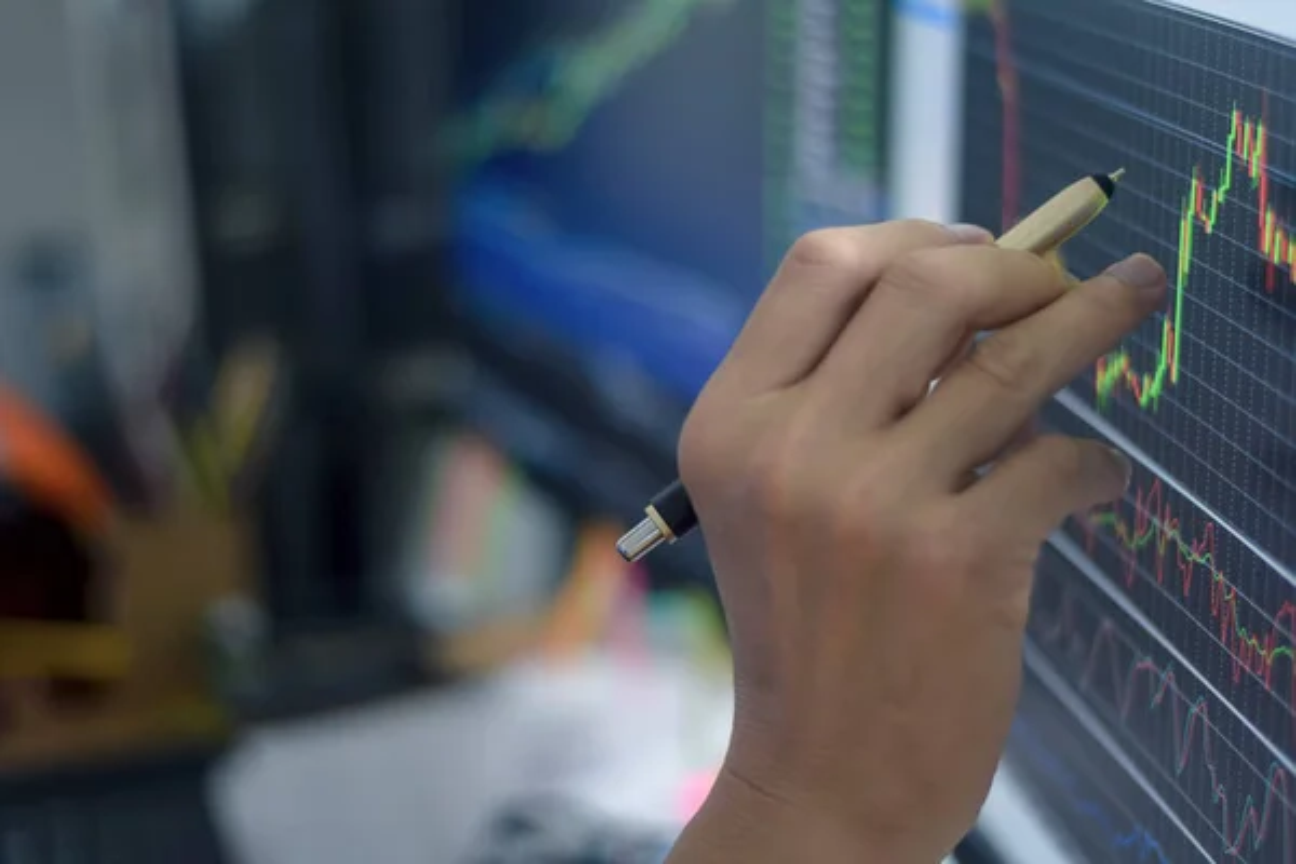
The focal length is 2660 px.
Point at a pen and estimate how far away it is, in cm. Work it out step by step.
Location: (1022, 238)
Endpoints: (621, 554), (1122, 169)
Size in the image = √((1122 - 621)² + (554 - 169)²) = 632 px
Actual size ≈ 13.3 cm
Distance from the camera = focal length · actual size / size in the image = 2660 · 13.3 / 632 = 56.0 cm
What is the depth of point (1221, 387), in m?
0.568
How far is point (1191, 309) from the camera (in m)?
0.575
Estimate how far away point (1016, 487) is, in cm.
52.8
